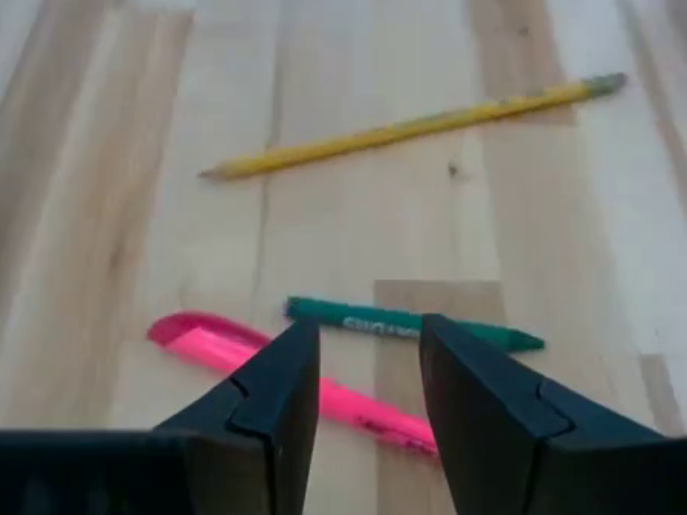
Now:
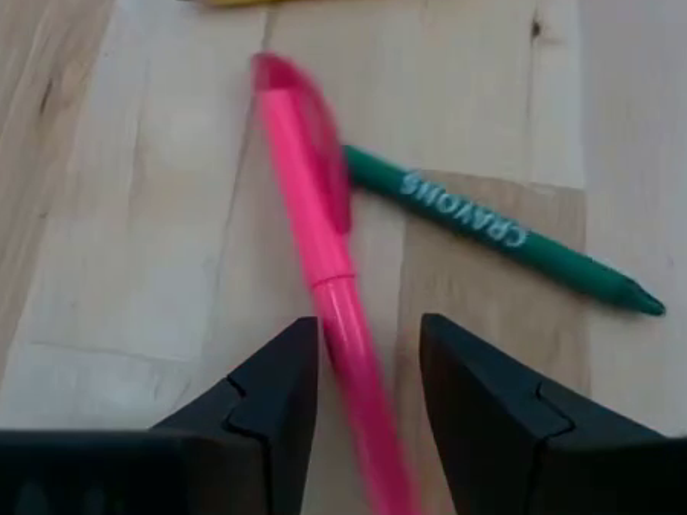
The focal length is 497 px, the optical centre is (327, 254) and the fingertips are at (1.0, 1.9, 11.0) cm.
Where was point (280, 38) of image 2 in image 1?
[274, 197]
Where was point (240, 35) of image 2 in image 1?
[246, 197]
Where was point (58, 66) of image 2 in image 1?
[123, 232]
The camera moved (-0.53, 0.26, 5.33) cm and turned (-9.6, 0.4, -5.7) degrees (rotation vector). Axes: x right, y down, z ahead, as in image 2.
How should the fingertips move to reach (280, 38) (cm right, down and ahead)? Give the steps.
Same point in image 1: (274, 197)
Lens distortion: small
Without the rotation = (274, 197) rotated by (9.6, -0.4, 5.7) degrees = (279, 105)
Shift in y = 105 − 38 = 67 px
Pixels from centre = 105 − 254 = -149 px
Depth = (focal length × move down − pixels from centre × move ahead) / shift = (497 × 0.26 − (-149) × 5.33) / 67 = (129.22 − (-794.17)) / 67 = 923.39 / 67 = 13.8 cm
Right of the camera = (x − centre x) × depth / focal length = (280 − 327) × 13.8 / 497 = -1.3 cm
Down from the camera = (y − centre y) × depth / focal length = (38 − 254) × 13.8 / 497 = -6.0 cm
From the fingertips = (right, down, depth) − fingertips = (-1.3, -6.0, 13.8) − (1.0, 1.9, 11.0) = (-2.3, -7.9, 2.8) cm
Would closing now pinch that exact spot? no
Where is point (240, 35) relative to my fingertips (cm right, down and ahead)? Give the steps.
Same point in image 1: (246, 197)
Lens distortion: small
Without the rotation = (246, 197) rotated by (9.6, -0.4, 5.7) degrees = (250, 102)
Shift in y = 102 − 35 = 67 px
Pixels from centre = 102 − 254 = -152 px
Depth = (focal length × move down − pixels from centre × move ahead) / shift = (497 × 0.26 − (-152) × 5.33) / 67 = (129.22 − (-810.16)) / 67 = 939.38 / 67 = 14.0 cm
Right of the camera = (x − centre x) × depth / focal length = (240 − 327) × 14.0 / 497 = -2.5 cm
Down from the camera = (y − centre y) × depth / focal length = (35 − 254) × 14.0 / 497 = -6.2 cm
From the fingertips = (right, down, depth) − fingertips = (-2.5, -6.2, 14.0) − (1.0, 1.9, 11.0) = (-3.5, -8.1, 3.0) cm
Would closing now pinch that exact spot? no
